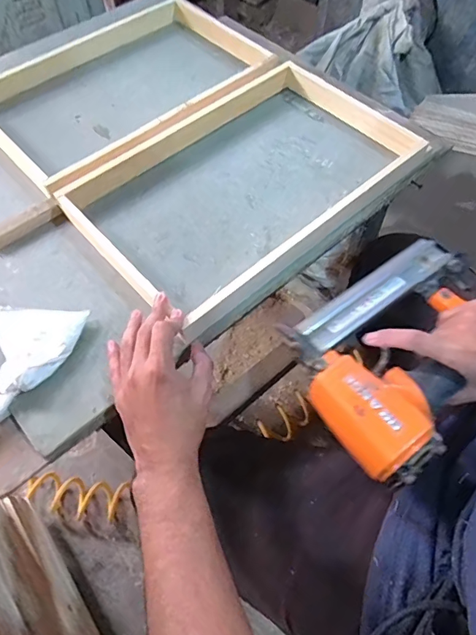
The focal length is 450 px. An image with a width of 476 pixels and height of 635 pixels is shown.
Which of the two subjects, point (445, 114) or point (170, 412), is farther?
point (445, 114)

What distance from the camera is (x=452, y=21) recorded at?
0.756 metres

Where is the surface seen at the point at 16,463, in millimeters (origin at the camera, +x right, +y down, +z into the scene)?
(-199, 131, 402)

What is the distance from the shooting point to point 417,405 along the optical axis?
36.9cm

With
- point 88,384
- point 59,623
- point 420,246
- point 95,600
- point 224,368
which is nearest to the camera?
point 88,384

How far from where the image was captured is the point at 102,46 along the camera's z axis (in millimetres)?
712

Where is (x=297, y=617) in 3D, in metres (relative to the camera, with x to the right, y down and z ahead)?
(0.056, 0.279, 0.416)

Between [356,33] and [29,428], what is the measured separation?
0.791 m

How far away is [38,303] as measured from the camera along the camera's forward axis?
0.481 m

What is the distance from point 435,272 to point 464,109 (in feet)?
1.526

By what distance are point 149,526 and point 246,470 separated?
0.604 feet

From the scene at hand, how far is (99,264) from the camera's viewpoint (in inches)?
19.79

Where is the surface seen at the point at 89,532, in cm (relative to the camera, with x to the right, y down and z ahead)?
(-26.1, 37.7, 78.7)

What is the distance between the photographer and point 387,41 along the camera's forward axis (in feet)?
2.463

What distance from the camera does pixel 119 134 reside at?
626mm

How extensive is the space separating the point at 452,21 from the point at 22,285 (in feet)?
2.640

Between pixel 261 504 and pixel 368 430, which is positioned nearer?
pixel 368 430

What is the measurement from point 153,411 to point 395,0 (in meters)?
0.782

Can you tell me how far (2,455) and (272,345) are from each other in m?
0.649

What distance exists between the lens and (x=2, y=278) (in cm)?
49.8

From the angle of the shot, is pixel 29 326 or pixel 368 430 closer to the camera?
pixel 368 430

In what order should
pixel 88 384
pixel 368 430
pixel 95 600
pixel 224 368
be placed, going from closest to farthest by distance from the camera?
1. pixel 368 430
2. pixel 88 384
3. pixel 95 600
4. pixel 224 368

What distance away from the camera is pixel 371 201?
541 mm
